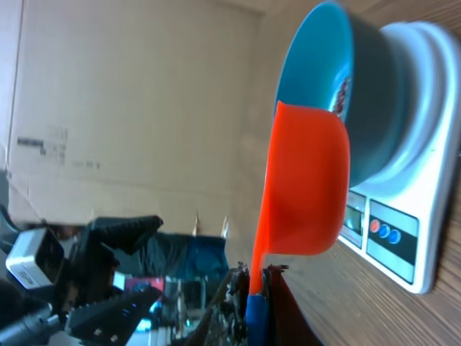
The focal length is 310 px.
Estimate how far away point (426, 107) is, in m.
0.223
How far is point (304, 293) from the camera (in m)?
0.455
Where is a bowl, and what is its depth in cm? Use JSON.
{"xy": [339, 53], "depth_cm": 31.2}
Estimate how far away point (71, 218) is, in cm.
101.1
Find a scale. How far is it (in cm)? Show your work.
Position in the image: (397, 203)
Edges: (384, 272), (433, 24)
Size in the image = √((433 - 384)² + (272 - 24)²) = 253 px
Real size ≈ 21.0 cm
Distance = focal length × real size / size in the image = 310 × 21.0 / 253 = 25.7 cm
